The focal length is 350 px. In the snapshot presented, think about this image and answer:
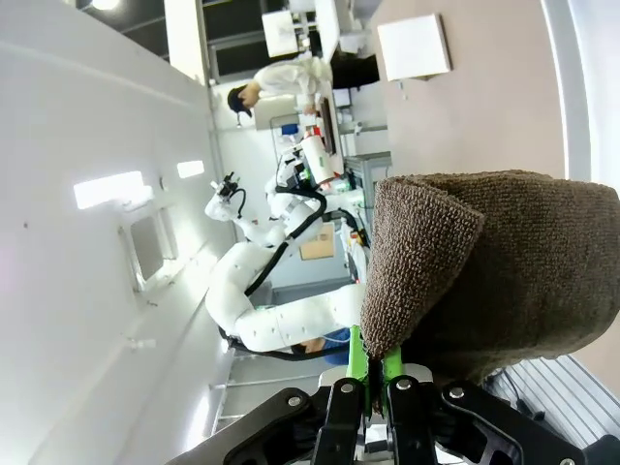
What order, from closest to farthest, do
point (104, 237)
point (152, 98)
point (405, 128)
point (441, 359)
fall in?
point (441, 359) < point (405, 128) < point (104, 237) < point (152, 98)

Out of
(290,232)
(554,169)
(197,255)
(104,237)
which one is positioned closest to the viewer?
(554,169)

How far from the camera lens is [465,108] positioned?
0.488 meters

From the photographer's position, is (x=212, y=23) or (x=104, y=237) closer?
(x=104, y=237)

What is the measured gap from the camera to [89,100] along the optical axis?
233.6cm

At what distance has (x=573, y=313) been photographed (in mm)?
117

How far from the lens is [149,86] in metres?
3.499

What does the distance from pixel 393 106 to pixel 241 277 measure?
0.639 metres

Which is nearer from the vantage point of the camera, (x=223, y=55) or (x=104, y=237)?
(x=104, y=237)

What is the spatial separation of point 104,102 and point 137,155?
656 mm

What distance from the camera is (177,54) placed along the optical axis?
483.1cm

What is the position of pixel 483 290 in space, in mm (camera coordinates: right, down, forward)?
(68, 18, 121)

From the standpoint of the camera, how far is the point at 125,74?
2940 mm

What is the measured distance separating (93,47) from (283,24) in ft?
10.047

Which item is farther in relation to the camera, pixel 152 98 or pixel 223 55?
pixel 223 55

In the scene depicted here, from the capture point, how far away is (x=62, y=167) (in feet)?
6.513

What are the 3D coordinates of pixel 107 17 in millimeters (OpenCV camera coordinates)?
(-2799, -3193, 3714)

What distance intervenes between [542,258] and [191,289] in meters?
4.015

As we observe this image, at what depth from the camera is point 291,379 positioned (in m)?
3.986

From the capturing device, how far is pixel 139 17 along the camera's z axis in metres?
4.148

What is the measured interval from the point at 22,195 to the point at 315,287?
4965mm

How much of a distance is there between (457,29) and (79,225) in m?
2.469

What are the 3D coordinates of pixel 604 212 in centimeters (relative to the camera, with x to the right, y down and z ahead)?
(12.5, -1.3, 10.9)
